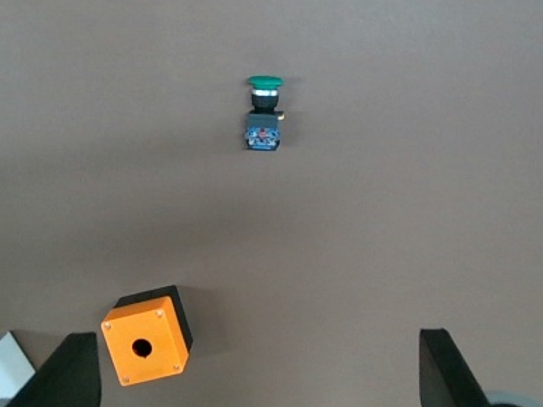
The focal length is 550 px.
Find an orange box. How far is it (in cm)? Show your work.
Location: (147, 333)
Opposite edges: (135, 295), (160, 377)
Size in the image = sqrt((160 - 135)^2 + (377 - 295)^2) = 86 px
Real size ≈ 9.6 cm
Depth = focal length * real size / size in the image = 550 * 9.6 / 86 = 61.4 cm
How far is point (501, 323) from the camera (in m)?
0.65
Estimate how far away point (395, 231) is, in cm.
63.2
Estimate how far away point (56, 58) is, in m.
0.60
